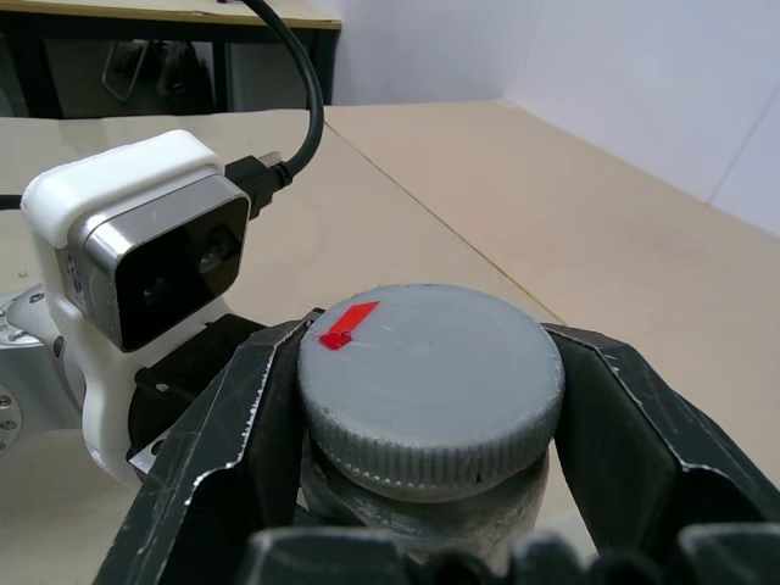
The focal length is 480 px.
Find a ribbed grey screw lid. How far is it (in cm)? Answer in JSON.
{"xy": [436, 402], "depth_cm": 7.6}
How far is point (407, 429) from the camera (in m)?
0.072
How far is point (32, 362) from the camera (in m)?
0.171
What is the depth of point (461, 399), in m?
0.077
